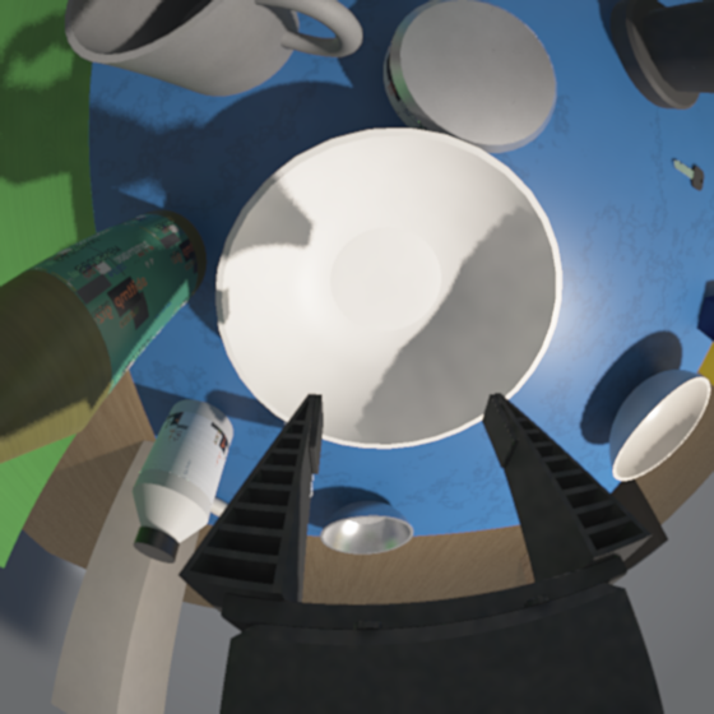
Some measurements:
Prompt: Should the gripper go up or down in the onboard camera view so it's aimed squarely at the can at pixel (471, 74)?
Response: up

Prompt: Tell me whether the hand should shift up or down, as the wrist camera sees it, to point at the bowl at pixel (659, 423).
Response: down

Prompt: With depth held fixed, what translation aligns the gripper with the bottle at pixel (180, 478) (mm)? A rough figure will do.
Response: left: 134; down: 86

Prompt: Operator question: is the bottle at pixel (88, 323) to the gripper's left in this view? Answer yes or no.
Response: Yes

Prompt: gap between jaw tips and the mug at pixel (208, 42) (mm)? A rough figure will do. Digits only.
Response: 149

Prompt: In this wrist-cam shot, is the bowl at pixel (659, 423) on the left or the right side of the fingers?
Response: right

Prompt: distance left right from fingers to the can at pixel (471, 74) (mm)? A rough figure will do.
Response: right: 32

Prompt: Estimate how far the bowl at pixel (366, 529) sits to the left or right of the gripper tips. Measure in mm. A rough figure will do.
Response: left: 7

